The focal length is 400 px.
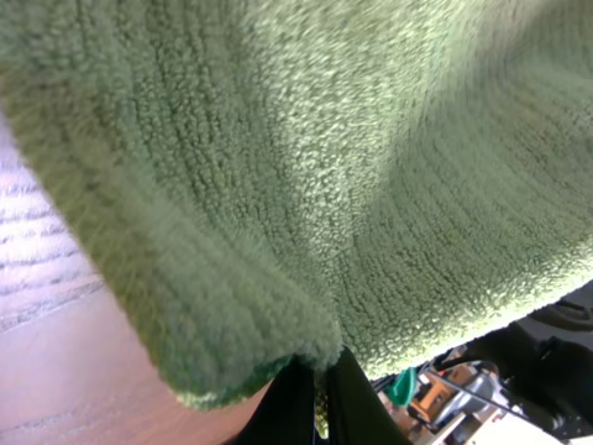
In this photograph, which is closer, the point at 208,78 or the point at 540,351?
the point at 208,78

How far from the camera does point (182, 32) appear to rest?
95mm

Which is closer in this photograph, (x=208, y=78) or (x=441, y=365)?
(x=208, y=78)

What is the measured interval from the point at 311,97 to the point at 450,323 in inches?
3.37

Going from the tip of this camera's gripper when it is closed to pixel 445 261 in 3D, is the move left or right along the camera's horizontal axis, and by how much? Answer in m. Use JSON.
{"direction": "right", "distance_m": 0.051}

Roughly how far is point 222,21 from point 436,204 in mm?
100

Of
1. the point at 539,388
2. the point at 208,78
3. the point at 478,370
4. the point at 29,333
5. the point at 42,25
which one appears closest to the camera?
the point at 42,25

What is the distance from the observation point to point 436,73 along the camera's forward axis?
0.153 metres

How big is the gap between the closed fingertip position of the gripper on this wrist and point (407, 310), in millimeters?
50

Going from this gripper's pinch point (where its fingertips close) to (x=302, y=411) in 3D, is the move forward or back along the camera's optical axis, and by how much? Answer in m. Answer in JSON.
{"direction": "back", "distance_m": 0.031}

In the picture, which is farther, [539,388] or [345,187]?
[539,388]

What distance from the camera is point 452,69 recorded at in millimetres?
158

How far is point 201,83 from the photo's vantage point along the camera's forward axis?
103 mm

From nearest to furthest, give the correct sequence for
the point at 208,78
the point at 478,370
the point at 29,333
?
the point at 208,78 < the point at 29,333 < the point at 478,370

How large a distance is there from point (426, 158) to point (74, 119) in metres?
0.123

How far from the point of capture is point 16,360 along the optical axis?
0.429 feet

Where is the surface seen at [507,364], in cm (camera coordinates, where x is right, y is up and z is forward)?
(22.6, -15.2, 41.8)

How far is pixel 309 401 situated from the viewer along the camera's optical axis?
0.067 m

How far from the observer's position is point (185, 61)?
9.9 cm

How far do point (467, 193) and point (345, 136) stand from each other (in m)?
0.057

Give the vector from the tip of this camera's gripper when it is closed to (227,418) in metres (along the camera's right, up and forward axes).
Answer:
(-0.048, -0.095, 0.169)

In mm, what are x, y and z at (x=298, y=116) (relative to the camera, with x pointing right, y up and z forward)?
(1, 33, 125)

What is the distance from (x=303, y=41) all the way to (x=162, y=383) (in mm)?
164

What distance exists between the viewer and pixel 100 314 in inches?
5.55

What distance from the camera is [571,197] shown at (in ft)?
0.517

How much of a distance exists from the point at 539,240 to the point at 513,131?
0.168ft

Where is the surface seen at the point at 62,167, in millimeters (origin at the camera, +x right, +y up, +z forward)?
(-50, 12, 87)
